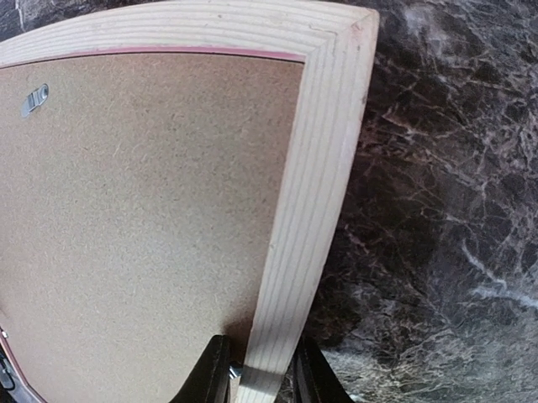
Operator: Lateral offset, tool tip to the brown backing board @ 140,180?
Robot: left: 4.2 centimetres
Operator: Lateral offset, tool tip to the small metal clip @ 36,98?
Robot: left: 10.8 centimetres
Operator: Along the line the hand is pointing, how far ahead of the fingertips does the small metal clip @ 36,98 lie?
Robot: 5.1 centimetres
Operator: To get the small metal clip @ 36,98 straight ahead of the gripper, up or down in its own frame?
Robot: up
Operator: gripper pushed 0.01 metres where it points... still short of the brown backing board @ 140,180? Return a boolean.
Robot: true
